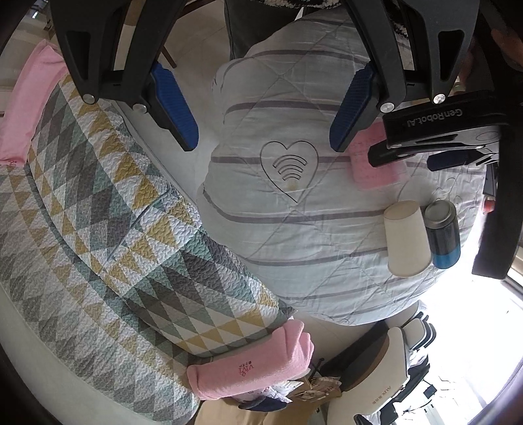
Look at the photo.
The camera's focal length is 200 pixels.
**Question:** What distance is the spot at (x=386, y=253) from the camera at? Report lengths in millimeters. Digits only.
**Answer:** 262

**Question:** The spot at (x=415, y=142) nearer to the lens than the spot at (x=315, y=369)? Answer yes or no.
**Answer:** yes

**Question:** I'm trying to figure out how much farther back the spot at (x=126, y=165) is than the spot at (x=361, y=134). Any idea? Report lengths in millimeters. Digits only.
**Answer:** 342

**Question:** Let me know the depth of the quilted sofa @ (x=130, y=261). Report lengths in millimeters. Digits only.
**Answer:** 599

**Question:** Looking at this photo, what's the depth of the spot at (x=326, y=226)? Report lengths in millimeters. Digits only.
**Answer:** 240

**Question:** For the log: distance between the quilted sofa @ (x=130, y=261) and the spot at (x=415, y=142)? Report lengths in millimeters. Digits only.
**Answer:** 817

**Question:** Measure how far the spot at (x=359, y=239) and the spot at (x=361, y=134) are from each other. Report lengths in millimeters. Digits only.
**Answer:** 141

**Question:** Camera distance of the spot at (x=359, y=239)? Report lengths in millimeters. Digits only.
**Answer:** 251

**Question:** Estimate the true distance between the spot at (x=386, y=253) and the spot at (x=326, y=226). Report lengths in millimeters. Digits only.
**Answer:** 124

